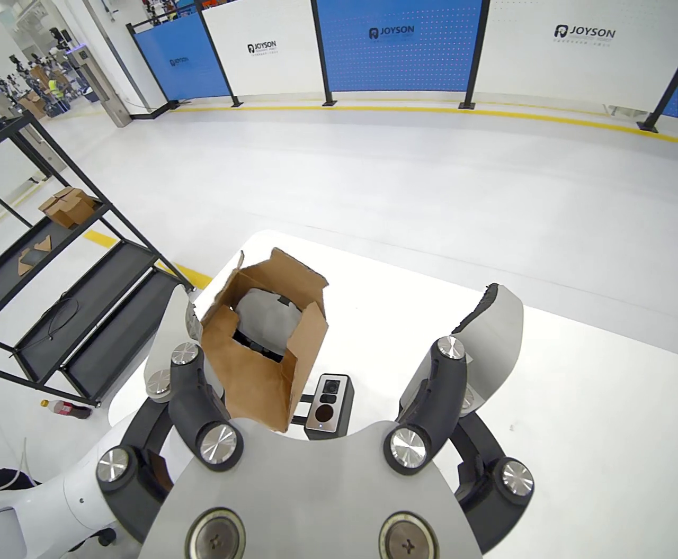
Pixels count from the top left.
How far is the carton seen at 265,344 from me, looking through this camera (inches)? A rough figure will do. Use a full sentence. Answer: The estimated depth of the carton seen at 265,344 from the camera is 8 inches.
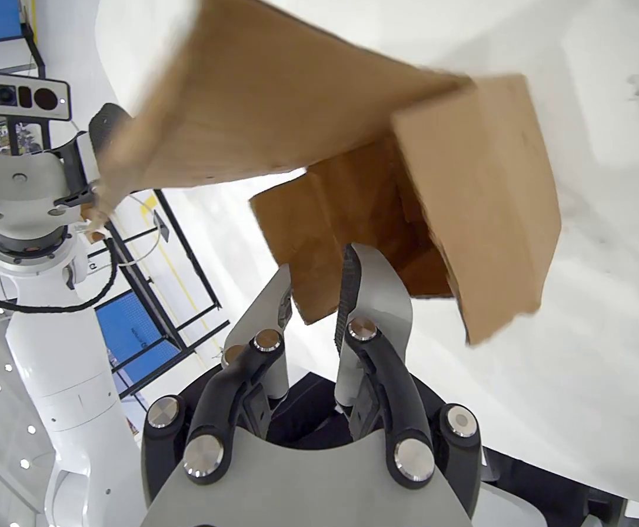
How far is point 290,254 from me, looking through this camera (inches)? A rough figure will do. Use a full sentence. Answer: The estimated depth of point 290,254 from the camera is 6 inches.
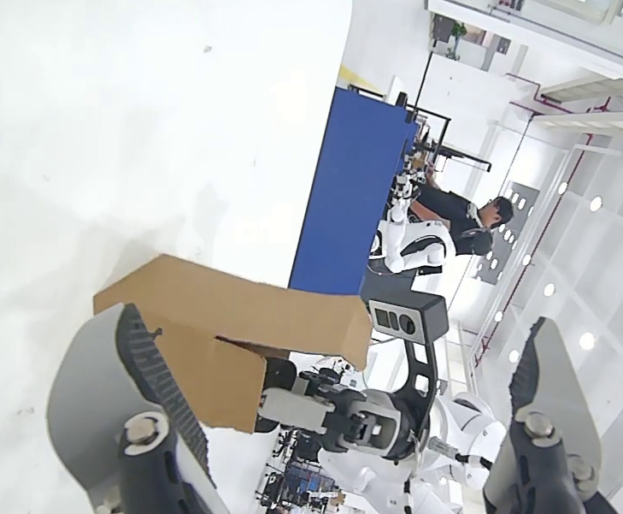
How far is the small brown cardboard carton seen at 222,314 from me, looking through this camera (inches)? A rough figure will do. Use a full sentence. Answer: The estimated depth of the small brown cardboard carton seen at 222,314 from the camera is 11 inches.
